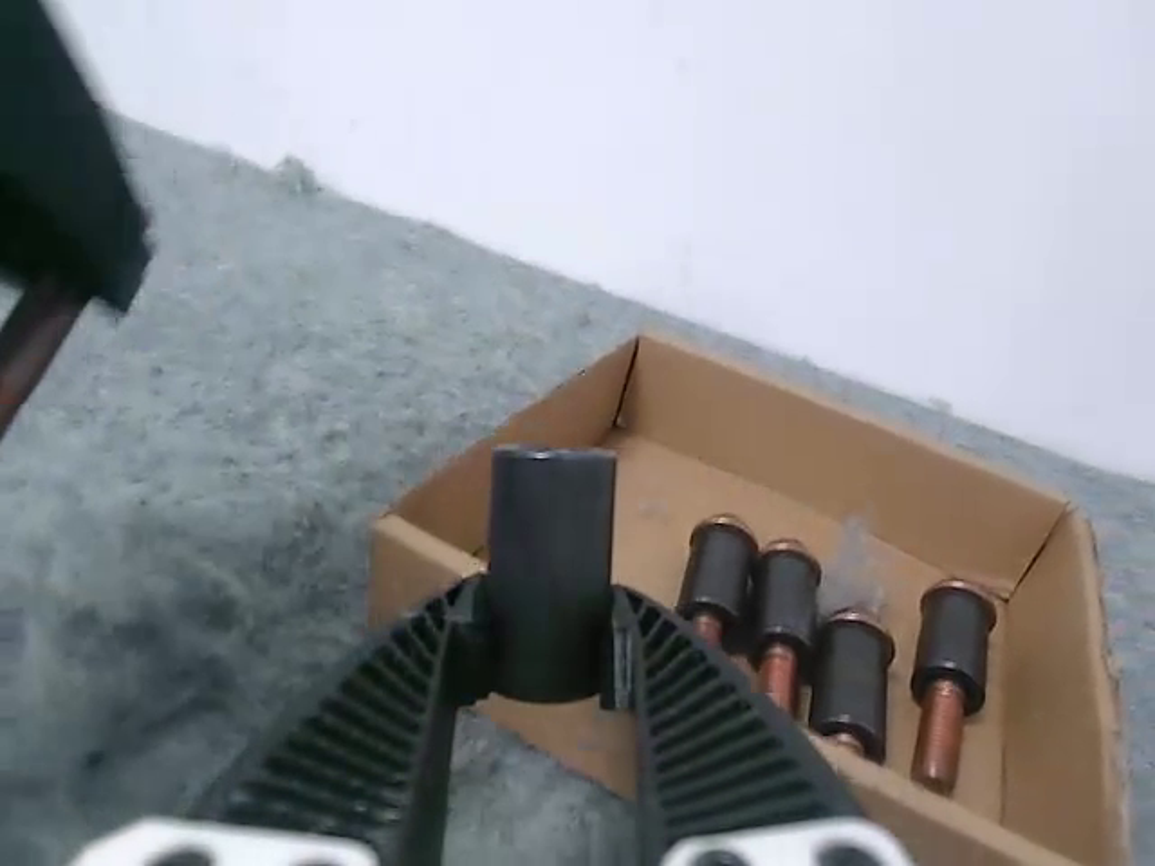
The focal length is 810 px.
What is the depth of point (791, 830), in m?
0.074
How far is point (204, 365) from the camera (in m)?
0.297
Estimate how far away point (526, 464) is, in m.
0.113
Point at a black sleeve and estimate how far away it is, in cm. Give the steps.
Pixel: (551, 569)
Opposite edges: (546, 703), (551, 450)
Span in the image = sqrt((551 - 546)**2 + (703 - 450)**2) = 253 px
Real span ~ 3.6 cm
Distance = focal length * real span / span in the image = 810 * 3.6 / 253 = 11.5 cm
